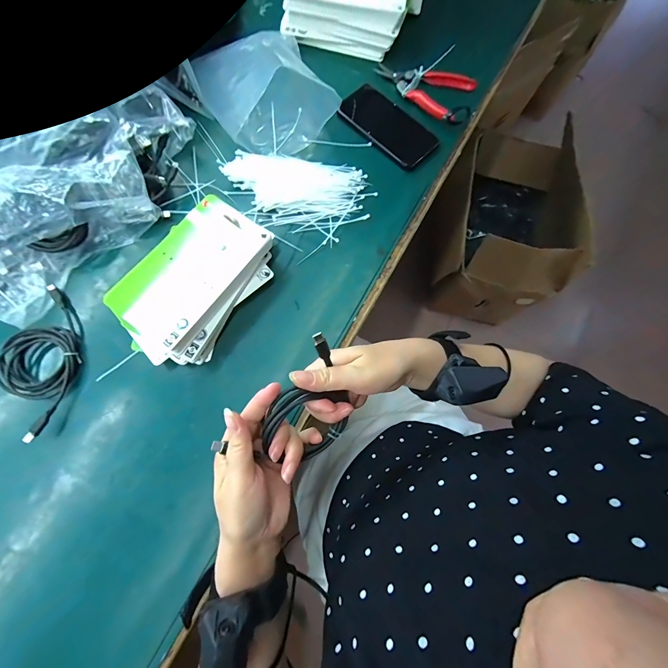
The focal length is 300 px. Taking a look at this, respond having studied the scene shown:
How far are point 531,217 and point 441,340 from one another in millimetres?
1129

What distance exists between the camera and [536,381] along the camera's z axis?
341mm

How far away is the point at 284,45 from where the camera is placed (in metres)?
0.487

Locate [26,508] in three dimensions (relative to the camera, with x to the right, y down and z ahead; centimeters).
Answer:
(-32.7, 18.5, 32.1)

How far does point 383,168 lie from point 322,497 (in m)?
0.503

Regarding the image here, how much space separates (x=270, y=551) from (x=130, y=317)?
0.915 ft

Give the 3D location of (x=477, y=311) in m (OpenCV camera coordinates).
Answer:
(0.505, -0.079, 1.065)

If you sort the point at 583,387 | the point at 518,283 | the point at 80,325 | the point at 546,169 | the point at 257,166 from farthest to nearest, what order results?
1. the point at 546,169
2. the point at 518,283
3. the point at 257,166
4. the point at 80,325
5. the point at 583,387

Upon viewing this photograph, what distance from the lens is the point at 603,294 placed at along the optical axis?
142.3 centimetres

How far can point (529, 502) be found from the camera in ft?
0.731

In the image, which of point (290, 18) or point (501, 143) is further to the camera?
point (501, 143)

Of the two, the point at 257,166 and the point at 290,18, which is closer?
the point at 257,166

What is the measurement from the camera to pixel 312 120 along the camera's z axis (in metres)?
0.470

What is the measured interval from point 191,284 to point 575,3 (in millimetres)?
1631

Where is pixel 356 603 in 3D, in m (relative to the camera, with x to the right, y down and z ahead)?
(0.018, 0.212, 0.237)

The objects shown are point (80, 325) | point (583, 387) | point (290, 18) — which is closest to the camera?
point (583, 387)

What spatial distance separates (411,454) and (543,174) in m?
1.195

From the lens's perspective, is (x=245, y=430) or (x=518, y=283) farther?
(x=518, y=283)

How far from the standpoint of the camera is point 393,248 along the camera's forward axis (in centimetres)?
42.3

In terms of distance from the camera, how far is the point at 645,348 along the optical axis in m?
1.382

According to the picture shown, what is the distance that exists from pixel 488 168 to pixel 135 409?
1399 millimetres

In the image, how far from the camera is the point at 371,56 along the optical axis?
0.506 meters

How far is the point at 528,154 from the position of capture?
107.4 centimetres
